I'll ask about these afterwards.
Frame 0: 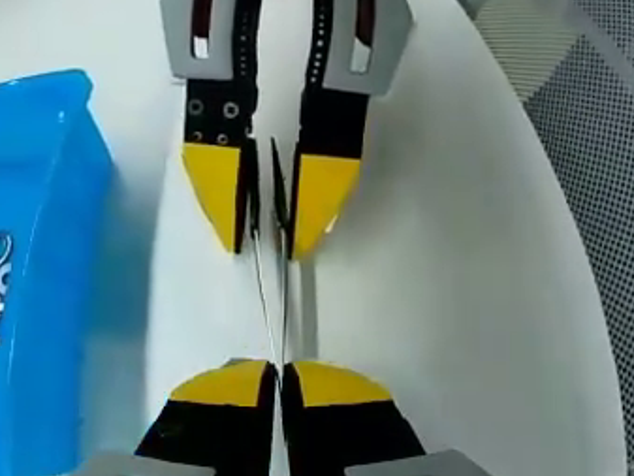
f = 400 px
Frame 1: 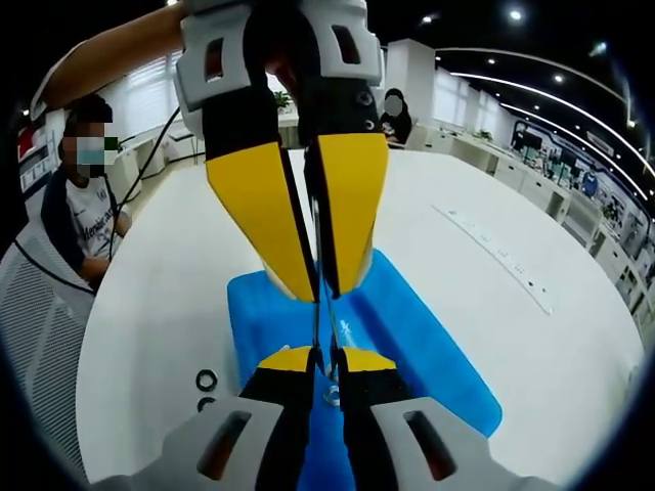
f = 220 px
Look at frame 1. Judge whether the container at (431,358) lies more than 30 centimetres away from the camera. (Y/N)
N.
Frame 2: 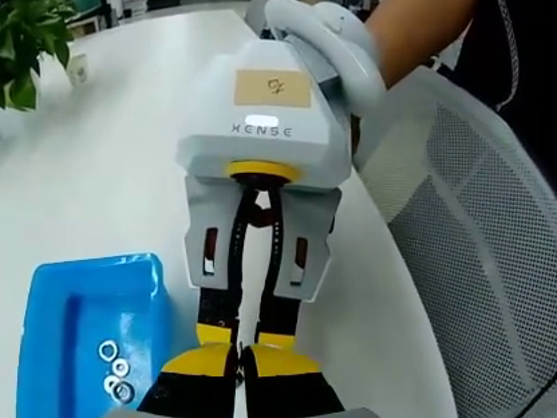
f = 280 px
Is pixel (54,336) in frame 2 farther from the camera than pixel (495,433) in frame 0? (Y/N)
Y.
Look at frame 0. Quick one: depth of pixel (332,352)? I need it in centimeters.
Approx. 14.6 centimetres.
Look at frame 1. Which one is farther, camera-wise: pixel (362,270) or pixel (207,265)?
Pixel (207,265).
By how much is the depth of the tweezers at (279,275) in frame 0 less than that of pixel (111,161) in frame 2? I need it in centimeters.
18.7 centimetres.
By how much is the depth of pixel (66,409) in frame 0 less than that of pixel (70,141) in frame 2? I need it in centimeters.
26.3 centimetres.
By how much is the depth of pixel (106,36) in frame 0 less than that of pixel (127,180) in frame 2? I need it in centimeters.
9.9 centimetres.
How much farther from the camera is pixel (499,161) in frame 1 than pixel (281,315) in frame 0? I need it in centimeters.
157.8 centimetres.
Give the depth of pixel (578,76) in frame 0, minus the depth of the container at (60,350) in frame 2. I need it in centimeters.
6.2 centimetres.
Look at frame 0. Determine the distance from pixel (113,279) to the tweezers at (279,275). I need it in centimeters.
Approx. 7.0 centimetres.
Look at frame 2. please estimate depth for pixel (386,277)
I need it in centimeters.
Approx. 26.0 centimetres.
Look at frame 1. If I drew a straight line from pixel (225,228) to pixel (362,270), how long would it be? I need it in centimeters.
Approx. 26.8 centimetres.
